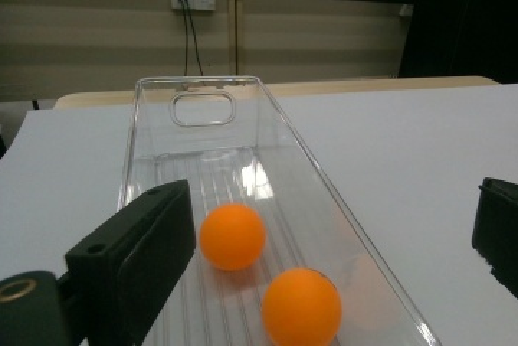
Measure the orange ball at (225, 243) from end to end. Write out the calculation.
True size ≈ 3.8 cm
Edge pixels: (208, 260), (255, 214)
Size in the image = √((255 − 208)² + (260 − 214)²) = 66 px
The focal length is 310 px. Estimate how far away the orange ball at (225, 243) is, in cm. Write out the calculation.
Distance = focal length × true size ÷ size in the image = 310 × 3.8 ÷ 66 = 17.8 cm
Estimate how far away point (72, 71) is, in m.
1.271
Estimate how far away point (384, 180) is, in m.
0.300
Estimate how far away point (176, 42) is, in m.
1.356
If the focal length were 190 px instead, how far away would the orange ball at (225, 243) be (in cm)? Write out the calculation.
Distance = focal length × true size ÷ size in the image = 190 × 3.8 ÷ 66 = 10.9 cm
